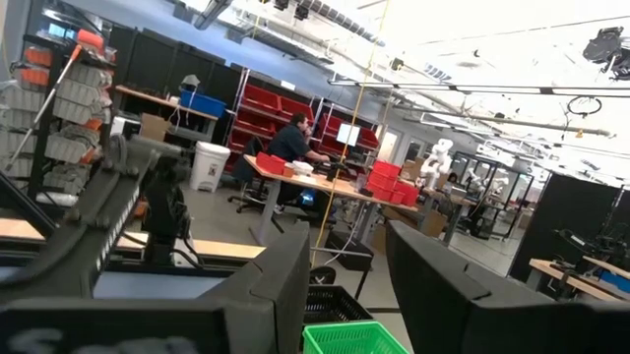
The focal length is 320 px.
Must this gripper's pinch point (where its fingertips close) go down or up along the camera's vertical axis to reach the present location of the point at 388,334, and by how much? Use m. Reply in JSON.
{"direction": "down", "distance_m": 0.219}

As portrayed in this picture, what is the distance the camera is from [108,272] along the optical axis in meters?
0.587

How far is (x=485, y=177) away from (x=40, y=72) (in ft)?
17.312

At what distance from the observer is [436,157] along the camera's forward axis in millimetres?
3345

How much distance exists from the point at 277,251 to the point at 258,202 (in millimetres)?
3632

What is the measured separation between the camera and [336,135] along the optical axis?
15.780 ft

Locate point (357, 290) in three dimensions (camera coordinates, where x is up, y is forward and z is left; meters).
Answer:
(-0.906, 2.585, -0.336)

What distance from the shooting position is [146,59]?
3.572 metres

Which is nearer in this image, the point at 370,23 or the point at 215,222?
the point at 215,222

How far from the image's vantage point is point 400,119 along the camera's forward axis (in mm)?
5113

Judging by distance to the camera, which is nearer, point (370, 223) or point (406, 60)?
point (370, 223)

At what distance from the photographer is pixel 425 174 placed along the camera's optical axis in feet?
11.041

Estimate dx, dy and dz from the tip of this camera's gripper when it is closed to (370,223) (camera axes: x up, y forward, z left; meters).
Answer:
(-0.468, 3.368, -0.580)

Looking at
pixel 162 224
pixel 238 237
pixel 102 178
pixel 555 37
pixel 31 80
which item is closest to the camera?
pixel 102 178

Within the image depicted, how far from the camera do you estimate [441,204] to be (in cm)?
355.7

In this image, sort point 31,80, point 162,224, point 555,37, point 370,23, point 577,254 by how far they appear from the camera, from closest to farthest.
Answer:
point 162,224
point 31,80
point 577,254
point 555,37
point 370,23

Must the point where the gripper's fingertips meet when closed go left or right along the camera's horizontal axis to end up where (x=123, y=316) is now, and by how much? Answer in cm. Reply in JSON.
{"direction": "left", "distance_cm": 3.2}

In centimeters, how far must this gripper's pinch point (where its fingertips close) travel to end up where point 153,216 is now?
61.2

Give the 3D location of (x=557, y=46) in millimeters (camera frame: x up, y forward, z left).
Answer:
(1454, 3465, -2647)

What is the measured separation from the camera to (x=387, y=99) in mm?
5086

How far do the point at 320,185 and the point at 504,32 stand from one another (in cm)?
283.6

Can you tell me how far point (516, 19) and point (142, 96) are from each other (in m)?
4.058

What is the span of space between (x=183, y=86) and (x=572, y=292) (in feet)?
13.377

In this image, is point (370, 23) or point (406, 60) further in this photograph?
point (406, 60)

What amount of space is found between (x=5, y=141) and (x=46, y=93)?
1.366 ft

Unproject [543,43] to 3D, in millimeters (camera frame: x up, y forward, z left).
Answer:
(1501, 3498, -2520)

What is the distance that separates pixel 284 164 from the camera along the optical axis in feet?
8.539
